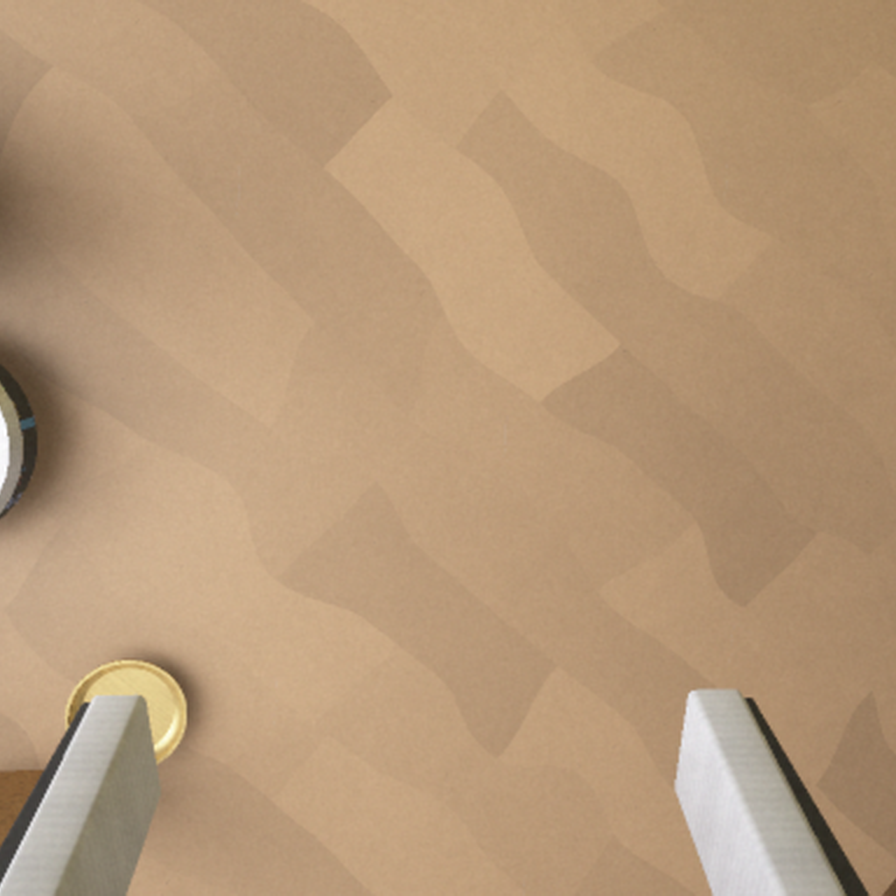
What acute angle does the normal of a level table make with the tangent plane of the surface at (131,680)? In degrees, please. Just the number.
88
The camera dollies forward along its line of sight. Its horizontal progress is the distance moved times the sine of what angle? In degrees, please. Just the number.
15
